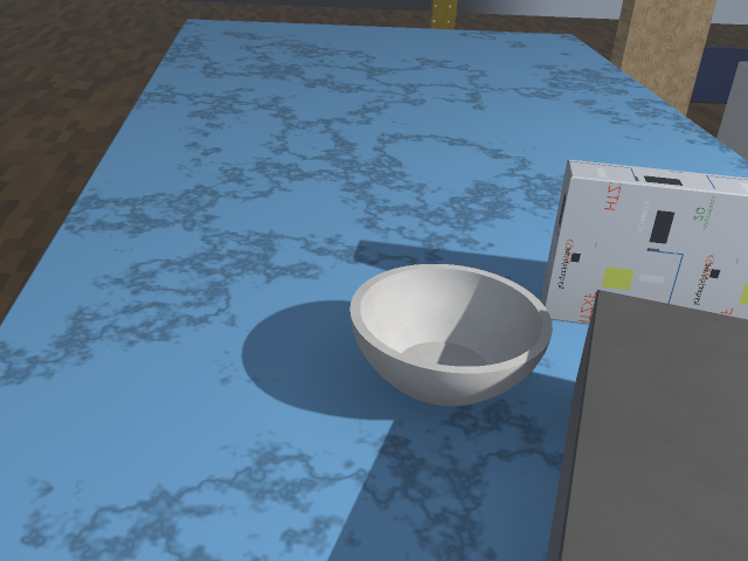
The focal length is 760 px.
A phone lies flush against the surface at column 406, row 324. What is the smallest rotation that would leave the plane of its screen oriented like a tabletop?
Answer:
49 deg
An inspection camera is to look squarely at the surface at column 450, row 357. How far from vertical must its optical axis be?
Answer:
0 deg
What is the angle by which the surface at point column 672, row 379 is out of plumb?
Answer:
90 deg
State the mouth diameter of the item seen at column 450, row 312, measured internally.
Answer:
3 in
